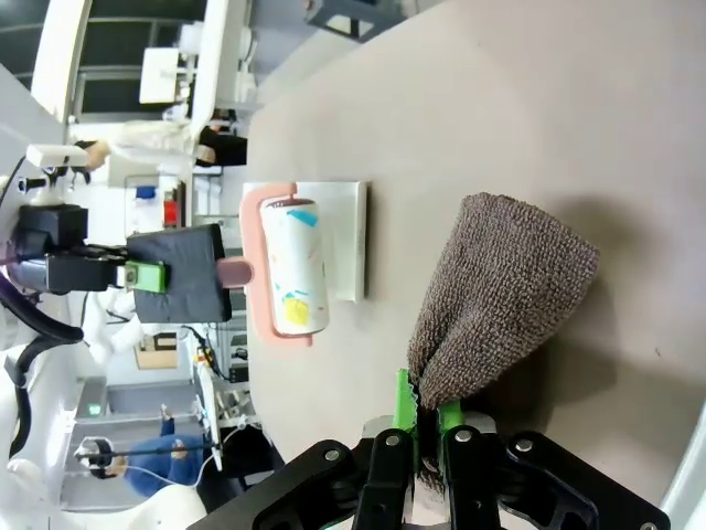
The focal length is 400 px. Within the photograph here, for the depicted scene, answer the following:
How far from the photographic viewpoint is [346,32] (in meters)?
1.722

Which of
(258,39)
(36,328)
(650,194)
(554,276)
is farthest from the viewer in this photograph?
(258,39)

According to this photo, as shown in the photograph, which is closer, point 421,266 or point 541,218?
point 541,218

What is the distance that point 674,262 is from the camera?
0.125 metres

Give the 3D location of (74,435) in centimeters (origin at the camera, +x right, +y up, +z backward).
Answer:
(-331.1, -192.6, -384.4)

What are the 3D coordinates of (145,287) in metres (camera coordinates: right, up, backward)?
(-0.166, -0.009, -0.304)

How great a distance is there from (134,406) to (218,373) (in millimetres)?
3706

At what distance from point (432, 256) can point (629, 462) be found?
0.179 m

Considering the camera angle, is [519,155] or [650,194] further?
[519,155]

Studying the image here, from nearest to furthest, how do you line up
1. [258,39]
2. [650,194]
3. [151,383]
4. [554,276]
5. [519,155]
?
1. [554,276]
2. [650,194]
3. [519,155]
4. [258,39]
5. [151,383]

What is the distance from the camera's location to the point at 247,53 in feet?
12.149

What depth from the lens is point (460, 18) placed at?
0.727 ft

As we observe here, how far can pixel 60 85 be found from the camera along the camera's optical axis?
401.3 cm

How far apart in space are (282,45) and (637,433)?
134.46 inches

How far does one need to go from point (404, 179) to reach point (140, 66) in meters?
6.101

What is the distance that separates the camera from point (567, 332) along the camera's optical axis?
0.175m

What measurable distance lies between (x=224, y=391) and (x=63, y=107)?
188.21 inches

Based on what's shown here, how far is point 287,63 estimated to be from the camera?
2.772 meters

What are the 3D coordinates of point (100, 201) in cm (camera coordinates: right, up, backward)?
(-335.8, 103.3, -474.3)

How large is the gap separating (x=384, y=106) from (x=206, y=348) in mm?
2031

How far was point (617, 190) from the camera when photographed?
148 mm

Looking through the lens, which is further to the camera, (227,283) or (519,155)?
(227,283)

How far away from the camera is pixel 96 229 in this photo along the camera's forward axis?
4.732 meters
